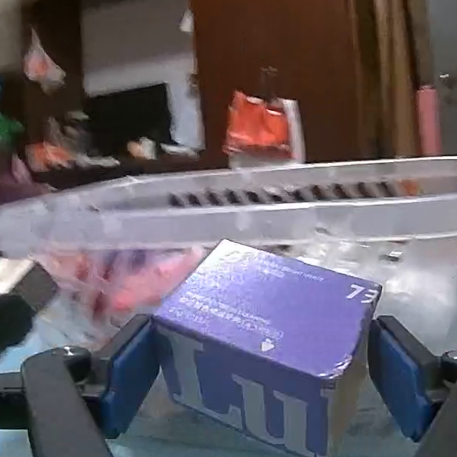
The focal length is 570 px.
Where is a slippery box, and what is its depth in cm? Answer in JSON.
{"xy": [260, 336], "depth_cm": 11.8}
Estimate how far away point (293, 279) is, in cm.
13.2
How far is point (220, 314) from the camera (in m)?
0.124
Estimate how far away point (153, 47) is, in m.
3.306
